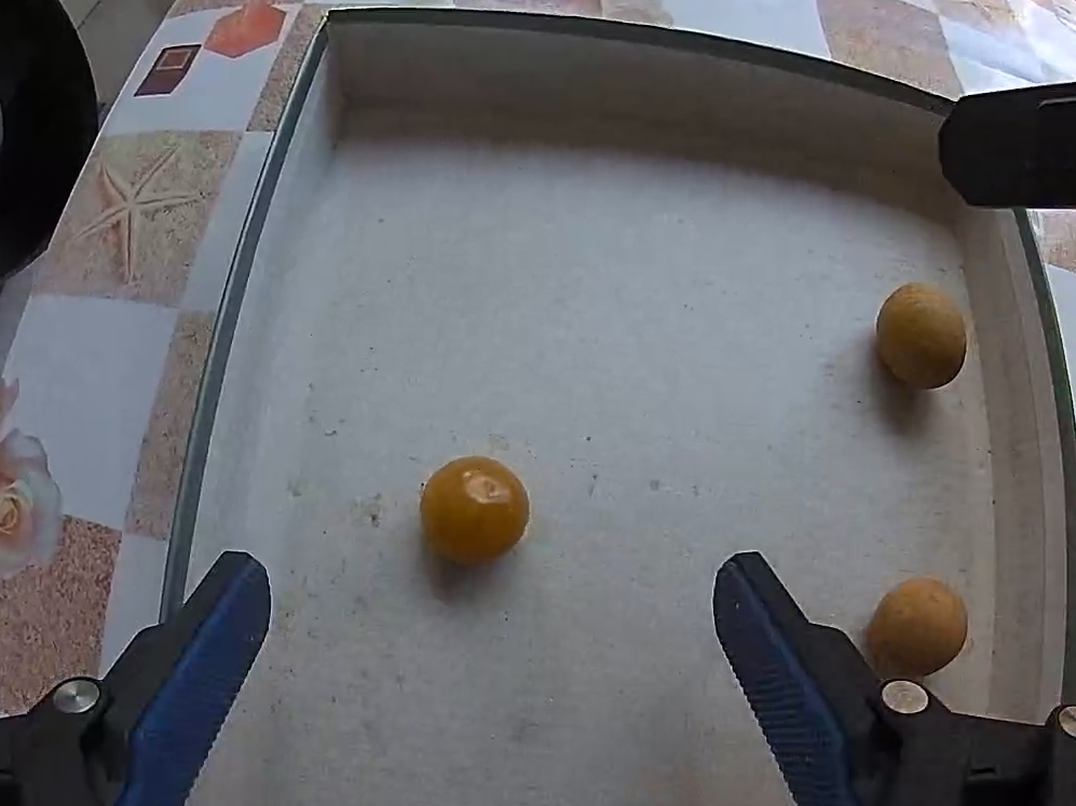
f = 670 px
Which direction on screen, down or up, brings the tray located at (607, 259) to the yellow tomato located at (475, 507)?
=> Down.
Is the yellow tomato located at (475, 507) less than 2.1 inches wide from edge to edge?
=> Yes.
